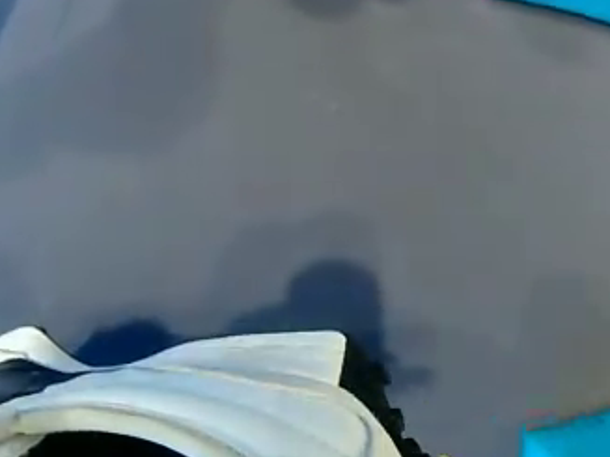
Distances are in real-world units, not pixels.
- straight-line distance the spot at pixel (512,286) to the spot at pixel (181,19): 37.2cm
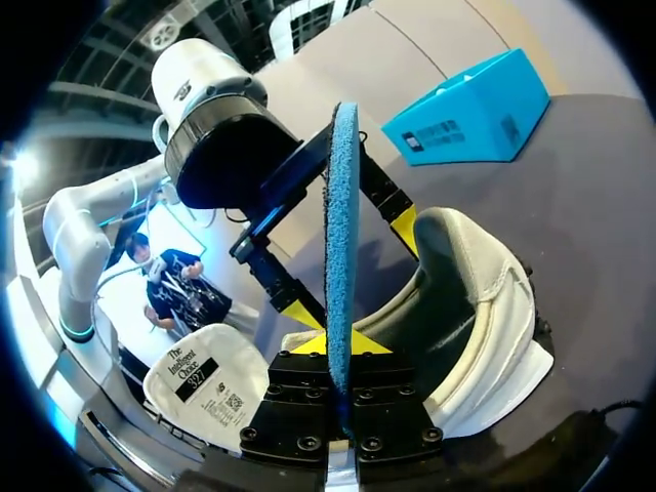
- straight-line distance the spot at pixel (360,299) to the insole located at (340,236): 25.7cm
